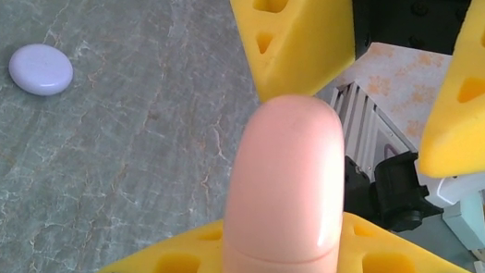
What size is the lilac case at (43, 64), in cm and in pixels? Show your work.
True size ~ 4.8 cm
Opposite edges: (29, 93), (52, 46)
Size in pixels = sqrt((52 - 29)**2 + (93 - 46)**2) = 52 px
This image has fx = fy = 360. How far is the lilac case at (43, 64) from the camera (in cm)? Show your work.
Depth = focal length * true size / size in pixels = 360 * 4.8 / 52 = 33.2 cm
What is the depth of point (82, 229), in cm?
30.3
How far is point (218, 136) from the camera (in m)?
0.45
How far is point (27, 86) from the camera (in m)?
0.31
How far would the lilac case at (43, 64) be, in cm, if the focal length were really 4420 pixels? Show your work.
Depth = focal length * true size / size in pixels = 4420 * 4.8 / 52 = 408.0 cm
